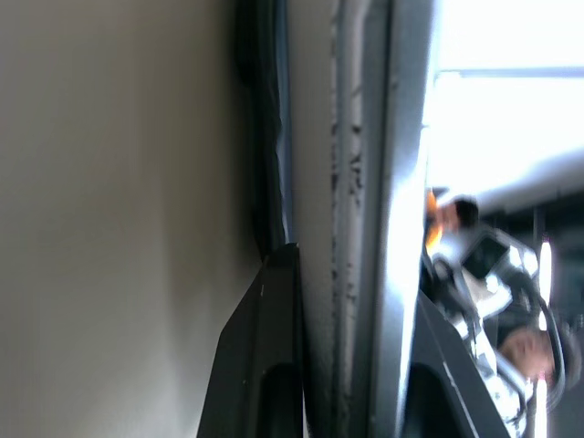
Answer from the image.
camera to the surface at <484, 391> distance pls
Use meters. Approximately 0.059 meters.
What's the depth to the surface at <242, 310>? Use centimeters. Approximately 6.8 centimeters.
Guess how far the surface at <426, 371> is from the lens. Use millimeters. Approximately 60 millimeters.
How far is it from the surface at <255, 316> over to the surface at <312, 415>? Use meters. Approximately 0.021 meters.
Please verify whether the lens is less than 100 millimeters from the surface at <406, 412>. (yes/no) Yes.
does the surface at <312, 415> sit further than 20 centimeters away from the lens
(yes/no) No.
